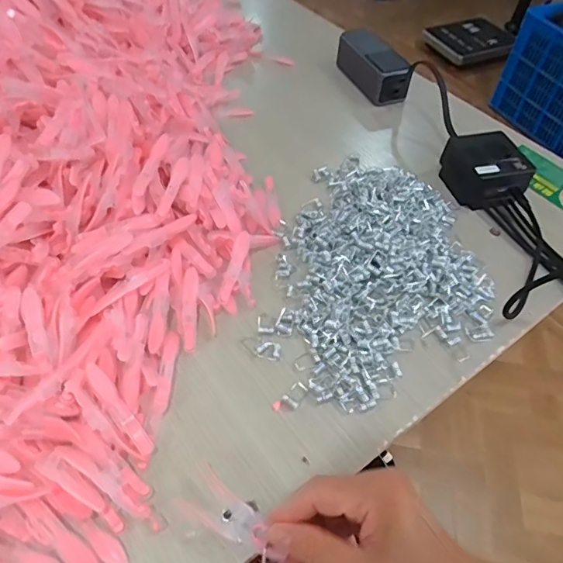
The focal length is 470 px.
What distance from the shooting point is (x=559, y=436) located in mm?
1128

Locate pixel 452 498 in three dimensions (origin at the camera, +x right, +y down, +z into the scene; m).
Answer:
(0.364, 0.462, 1.001)

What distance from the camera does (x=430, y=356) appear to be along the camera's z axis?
40.8 centimetres

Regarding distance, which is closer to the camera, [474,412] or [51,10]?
[51,10]

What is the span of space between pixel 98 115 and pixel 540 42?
5.298 ft

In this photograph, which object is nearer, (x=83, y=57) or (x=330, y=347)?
(x=330, y=347)

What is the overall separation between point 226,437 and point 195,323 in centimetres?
10.2

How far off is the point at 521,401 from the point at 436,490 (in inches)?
13.70

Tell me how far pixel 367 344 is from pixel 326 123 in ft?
1.11

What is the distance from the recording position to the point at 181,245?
1.445 ft

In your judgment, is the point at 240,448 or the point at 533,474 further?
the point at 533,474

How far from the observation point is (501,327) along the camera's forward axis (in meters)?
0.43

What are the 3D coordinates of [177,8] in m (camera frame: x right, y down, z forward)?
(-0.150, -0.394, 0.676)

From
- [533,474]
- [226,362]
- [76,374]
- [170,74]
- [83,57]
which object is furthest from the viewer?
[533,474]

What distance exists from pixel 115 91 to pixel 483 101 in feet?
5.82

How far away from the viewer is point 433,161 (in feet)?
1.91

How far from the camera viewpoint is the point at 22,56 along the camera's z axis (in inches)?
18.99

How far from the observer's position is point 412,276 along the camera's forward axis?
44.7 centimetres

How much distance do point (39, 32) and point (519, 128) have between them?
5.727 feet

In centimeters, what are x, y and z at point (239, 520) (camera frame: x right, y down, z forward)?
(-2.7, 15.5, 30.4)

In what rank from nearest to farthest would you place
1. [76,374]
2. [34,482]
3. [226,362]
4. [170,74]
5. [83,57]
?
[34,482] < [76,374] < [226,362] < [83,57] < [170,74]

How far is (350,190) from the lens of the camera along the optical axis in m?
0.52

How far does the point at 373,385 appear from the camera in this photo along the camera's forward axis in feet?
1.26
